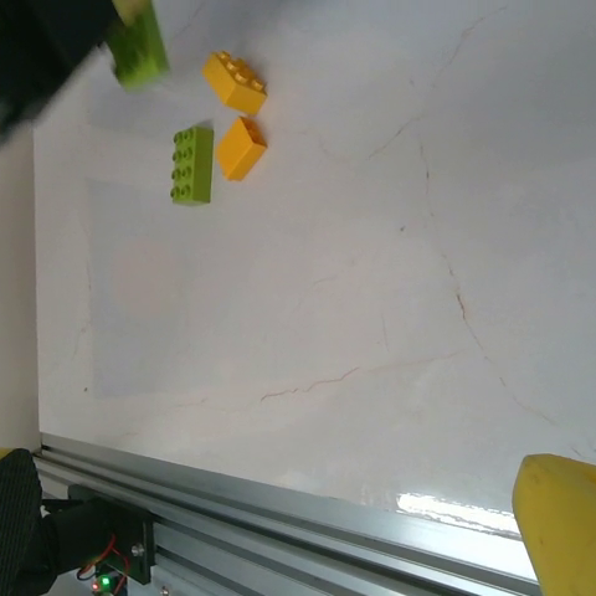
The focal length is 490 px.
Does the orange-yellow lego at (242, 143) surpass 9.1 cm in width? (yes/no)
No
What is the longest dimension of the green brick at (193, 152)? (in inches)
Roughly 2.6 in.
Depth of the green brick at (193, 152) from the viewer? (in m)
Close to 0.414 m.
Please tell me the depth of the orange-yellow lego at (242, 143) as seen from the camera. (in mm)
371 mm.
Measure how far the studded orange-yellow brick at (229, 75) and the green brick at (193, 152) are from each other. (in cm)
~7.6 cm
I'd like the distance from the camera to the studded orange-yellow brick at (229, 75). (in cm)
It's roughly 36.0 cm from the lens.
